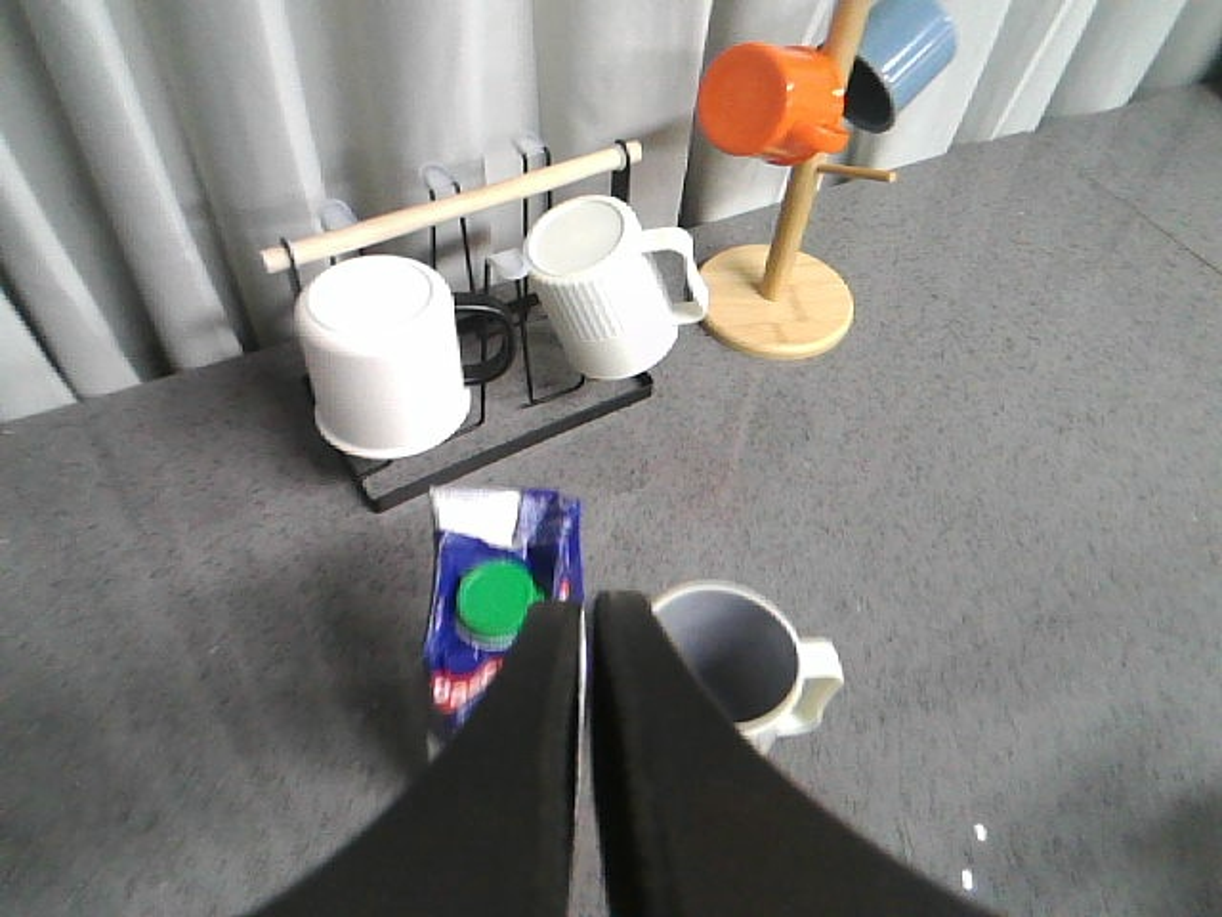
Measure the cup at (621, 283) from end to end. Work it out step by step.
Physical span ~ 11.9 cm
Endpoints: (582, 198), (658, 360)
Span in the image = sqrt((658 - 582)**2 + (360 - 198)**2) = 179 px
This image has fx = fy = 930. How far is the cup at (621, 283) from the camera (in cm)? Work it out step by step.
Depth = focal length * physical span / span in the image = 930 * 11.9 / 179 = 61.8 cm
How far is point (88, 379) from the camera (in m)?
0.676
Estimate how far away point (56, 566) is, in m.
0.592
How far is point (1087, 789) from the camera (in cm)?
52.6
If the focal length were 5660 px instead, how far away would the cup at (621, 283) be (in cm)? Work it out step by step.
Depth = focal length * physical span / span in the image = 5660 * 11.9 / 179 = 376.3 cm
